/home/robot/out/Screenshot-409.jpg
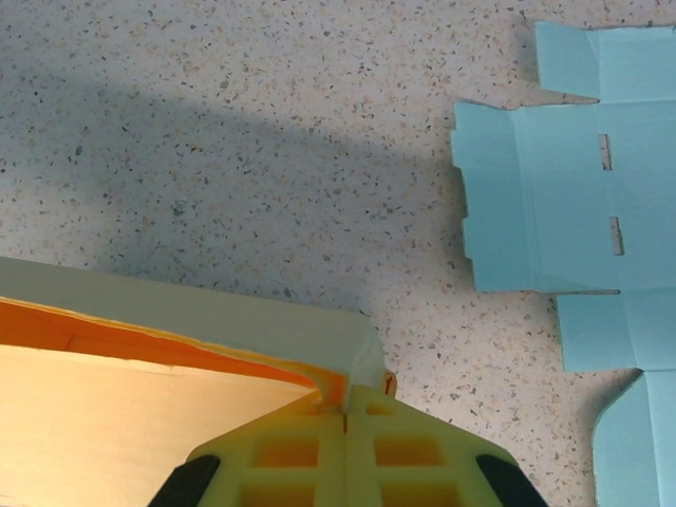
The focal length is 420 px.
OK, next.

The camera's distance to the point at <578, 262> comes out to 20.9 cm.
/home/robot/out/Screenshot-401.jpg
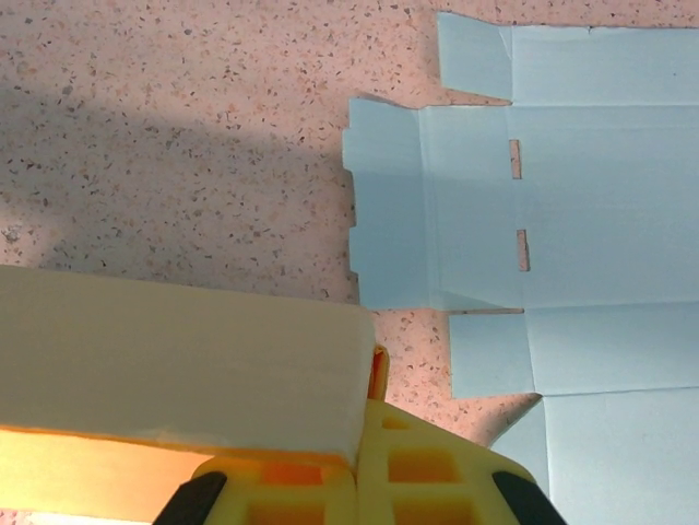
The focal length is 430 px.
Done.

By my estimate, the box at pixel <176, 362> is 7.7 cm from the camera.
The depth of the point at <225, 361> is 7.8 cm.
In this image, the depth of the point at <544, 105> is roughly 21.2 cm.
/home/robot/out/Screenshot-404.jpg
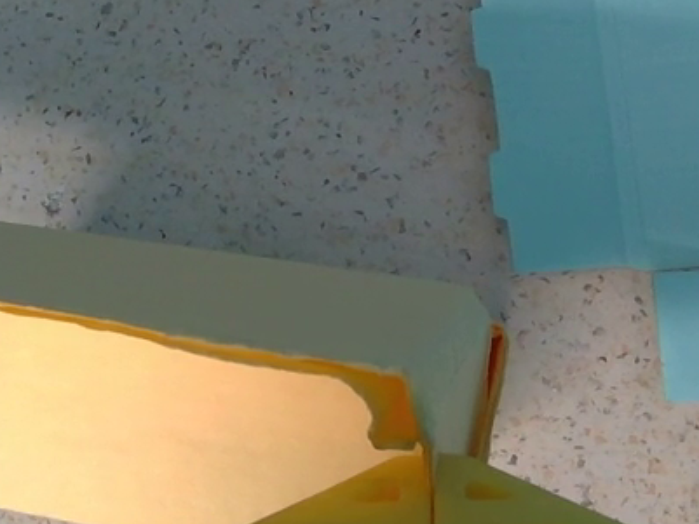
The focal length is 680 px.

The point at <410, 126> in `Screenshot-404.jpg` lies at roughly 21.7 cm from the camera.
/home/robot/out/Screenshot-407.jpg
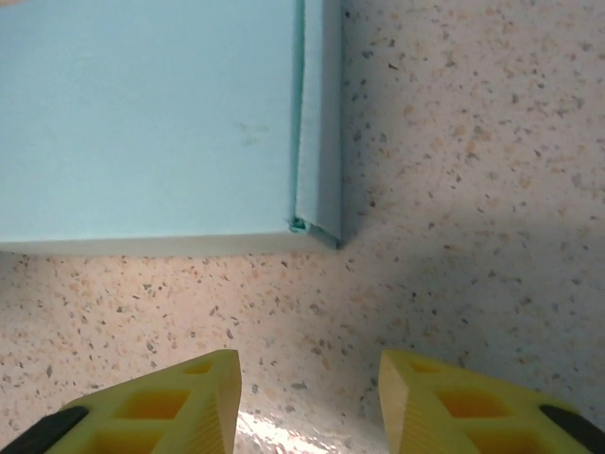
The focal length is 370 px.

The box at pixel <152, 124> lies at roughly 12.0 cm from the camera.
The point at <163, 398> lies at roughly 7.2 cm from the camera.
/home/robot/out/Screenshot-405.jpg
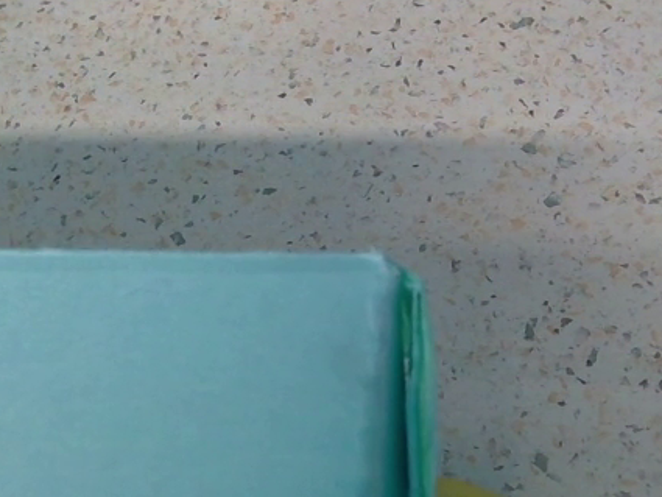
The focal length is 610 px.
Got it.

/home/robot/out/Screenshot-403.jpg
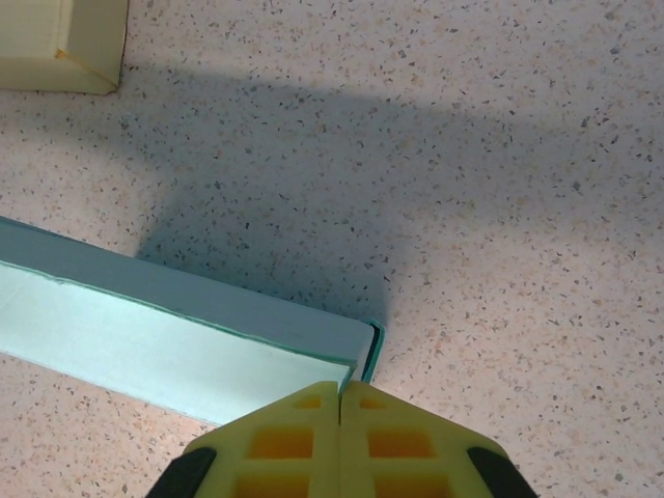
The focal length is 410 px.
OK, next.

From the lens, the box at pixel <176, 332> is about 12.0 cm away.
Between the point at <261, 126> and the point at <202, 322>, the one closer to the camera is the point at <202, 322>.
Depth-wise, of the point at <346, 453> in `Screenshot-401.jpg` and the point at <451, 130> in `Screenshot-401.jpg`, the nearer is the point at <346, 453> in `Screenshot-401.jpg`.
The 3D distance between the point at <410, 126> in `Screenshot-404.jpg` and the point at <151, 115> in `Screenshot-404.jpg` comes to 9.1 cm.
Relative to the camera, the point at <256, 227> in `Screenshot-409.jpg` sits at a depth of 21.4 cm.
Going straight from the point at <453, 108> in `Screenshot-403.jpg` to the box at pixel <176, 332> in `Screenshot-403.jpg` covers 17.2 cm.
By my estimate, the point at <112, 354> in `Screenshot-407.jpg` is 16.3 cm from the camera.
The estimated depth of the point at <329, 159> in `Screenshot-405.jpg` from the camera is 17.6 cm.
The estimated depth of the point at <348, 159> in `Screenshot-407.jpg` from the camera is 14.3 cm.
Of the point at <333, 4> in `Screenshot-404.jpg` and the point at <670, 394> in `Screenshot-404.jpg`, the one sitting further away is the point at <333, 4> in `Screenshot-404.jpg`.
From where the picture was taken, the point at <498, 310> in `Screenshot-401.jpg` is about 20.1 cm away.
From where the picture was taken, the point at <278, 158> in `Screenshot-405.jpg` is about 17.9 cm away.
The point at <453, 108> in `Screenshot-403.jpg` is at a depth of 21.0 cm.
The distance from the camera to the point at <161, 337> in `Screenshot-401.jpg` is 8.1 cm.
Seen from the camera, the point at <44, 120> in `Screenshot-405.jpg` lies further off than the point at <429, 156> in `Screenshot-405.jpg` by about 2.8 cm.
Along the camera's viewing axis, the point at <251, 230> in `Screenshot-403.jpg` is 22.9 cm out.
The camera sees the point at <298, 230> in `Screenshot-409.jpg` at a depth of 21.4 cm.
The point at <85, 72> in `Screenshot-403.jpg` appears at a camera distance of 21.8 cm.
